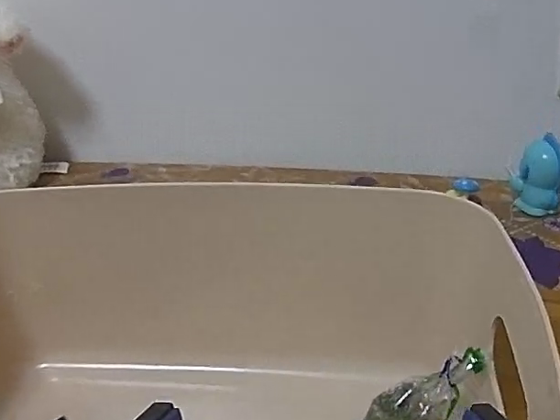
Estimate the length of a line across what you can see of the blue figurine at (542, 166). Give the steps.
True span ≈ 7.7 cm
Edges: (527, 217), (552, 134)
Apparent span = √((552 − 527)² + (217 − 134)²) = 87 px
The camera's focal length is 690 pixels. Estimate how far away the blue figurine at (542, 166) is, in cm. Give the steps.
Distance from the camera = focal length × true span / apparent span = 690 × 7.7 / 87 = 61.1 cm
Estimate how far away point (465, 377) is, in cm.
31.5
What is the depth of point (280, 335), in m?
0.39
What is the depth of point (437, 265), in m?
0.36
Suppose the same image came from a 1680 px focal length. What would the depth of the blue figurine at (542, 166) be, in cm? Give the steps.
Distance from the camera = focal length × true span / apparent span = 1680 × 7.7 / 87 = 148.7 cm
